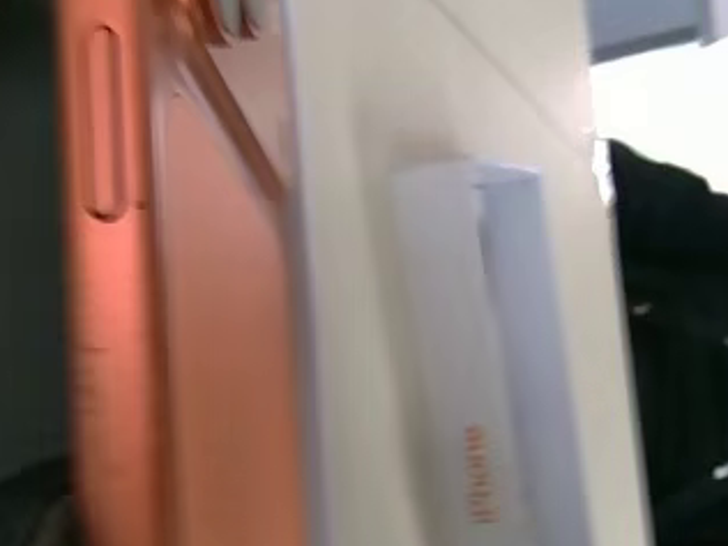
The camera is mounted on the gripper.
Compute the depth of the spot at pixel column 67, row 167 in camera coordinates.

About 3.1 in.

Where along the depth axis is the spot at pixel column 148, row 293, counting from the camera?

About 3.0 in.

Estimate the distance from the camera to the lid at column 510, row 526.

About 10.9 in.

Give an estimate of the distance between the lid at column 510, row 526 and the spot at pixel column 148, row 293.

About 8.8 in.

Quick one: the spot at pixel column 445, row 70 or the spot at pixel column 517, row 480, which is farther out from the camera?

The spot at pixel column 445, row 70.

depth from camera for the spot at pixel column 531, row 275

About 14.7 in.

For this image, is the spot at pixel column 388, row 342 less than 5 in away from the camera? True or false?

False.

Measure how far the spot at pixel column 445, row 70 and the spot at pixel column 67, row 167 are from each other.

About 11.4 in.

